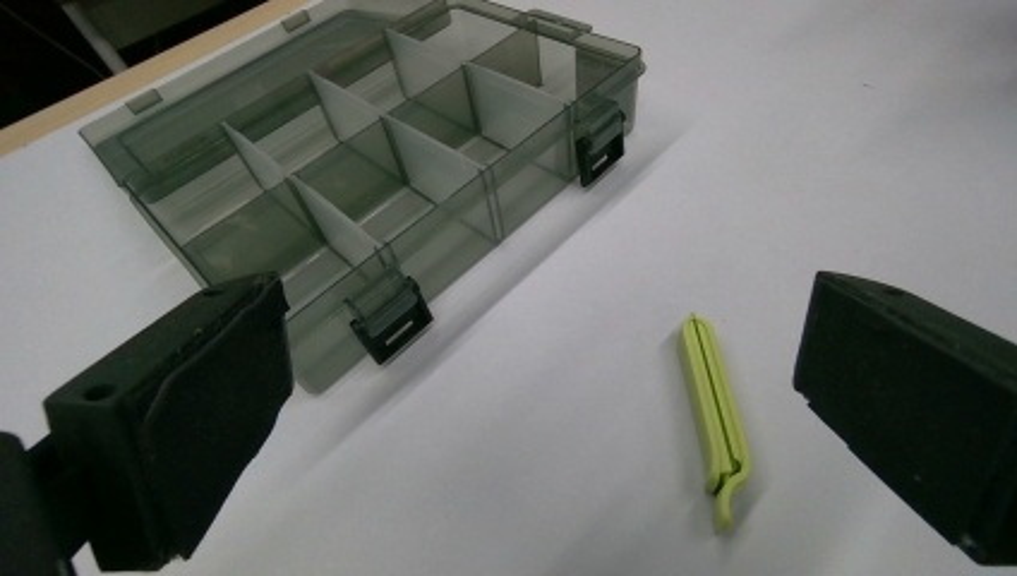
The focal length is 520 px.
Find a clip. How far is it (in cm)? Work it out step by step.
Position in the image: (718, 416)
Endpoints: (698, 316), (733, 497)
Size in pixels = sqrt((733 - 698)**2 + (497 - 316)**2) = 184 px
Physical size ~ 5.6 cm
Depth = focal length * physical size / size in pixels = 520 * 5.6 / 184 = 15.8 cm
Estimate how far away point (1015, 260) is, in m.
0.18
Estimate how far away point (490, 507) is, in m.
0.15
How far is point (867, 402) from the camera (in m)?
0.08
